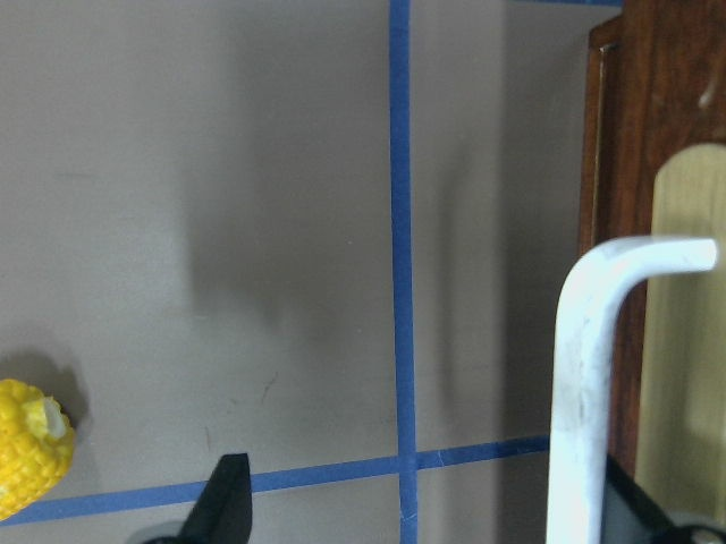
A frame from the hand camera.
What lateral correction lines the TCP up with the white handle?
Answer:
2.0 inches to the right
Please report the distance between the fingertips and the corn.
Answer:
5.9 inches
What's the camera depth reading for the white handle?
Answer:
5.5 inches
